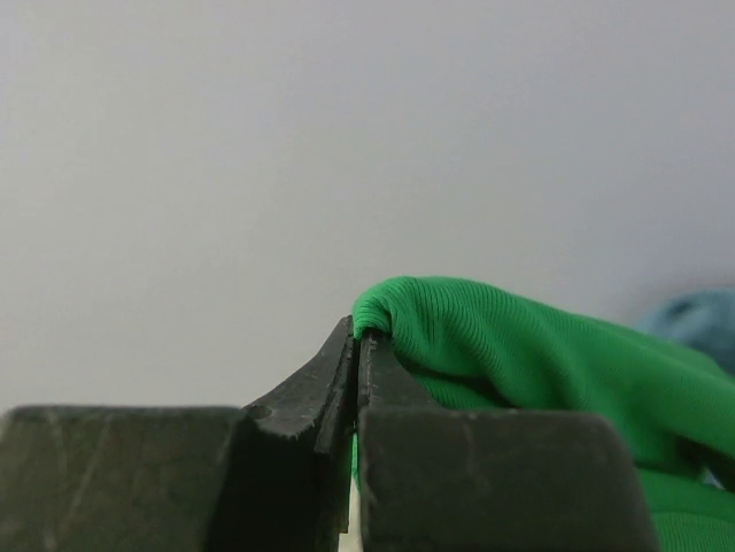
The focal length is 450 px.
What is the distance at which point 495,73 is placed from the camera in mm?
350

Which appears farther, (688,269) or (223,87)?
(688,269)

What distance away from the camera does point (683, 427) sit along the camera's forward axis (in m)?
0.17

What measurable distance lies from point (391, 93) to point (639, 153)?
8.91 inches

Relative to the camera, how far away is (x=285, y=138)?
0.38m

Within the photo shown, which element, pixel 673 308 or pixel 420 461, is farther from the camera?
pixel 673 308

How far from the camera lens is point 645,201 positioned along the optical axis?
425mm

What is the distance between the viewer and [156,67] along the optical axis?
342mm

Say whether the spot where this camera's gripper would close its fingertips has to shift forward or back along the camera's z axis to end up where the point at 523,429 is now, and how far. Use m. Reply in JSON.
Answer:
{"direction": "back", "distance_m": 0.116}

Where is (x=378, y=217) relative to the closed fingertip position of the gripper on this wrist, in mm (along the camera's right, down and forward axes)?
(7, -71, 277)

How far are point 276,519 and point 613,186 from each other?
446 millimetres

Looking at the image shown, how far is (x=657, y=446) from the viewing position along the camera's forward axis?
0.18 metres

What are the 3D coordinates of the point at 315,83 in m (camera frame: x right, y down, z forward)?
(-0.048, -0.149, 0.353)

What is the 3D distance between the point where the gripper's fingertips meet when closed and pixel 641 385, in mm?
111

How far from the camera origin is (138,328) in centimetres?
50.3

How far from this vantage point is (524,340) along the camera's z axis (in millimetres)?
151

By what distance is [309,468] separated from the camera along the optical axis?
49mm

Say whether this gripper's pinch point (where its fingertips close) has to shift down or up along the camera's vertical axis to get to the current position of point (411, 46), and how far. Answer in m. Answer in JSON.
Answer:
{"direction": "up", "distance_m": 0.190}

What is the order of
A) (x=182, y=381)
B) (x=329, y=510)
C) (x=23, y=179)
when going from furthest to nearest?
(x=182, y=381)
(x=23, y=179)
(x=329, y=510)

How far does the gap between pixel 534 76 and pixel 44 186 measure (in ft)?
1.42

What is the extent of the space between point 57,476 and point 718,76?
1.551 feet

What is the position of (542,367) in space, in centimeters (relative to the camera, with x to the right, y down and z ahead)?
(5.7, 3.2, 15.6)

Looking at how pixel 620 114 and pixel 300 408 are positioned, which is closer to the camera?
pixel 300 408

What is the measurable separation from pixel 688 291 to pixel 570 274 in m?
0.14

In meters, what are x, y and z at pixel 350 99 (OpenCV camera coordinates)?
(-0.021, -0.139, 0.360)

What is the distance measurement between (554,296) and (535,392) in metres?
0.36

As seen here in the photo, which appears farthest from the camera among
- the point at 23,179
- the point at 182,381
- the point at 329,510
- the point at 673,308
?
the point at 182,381
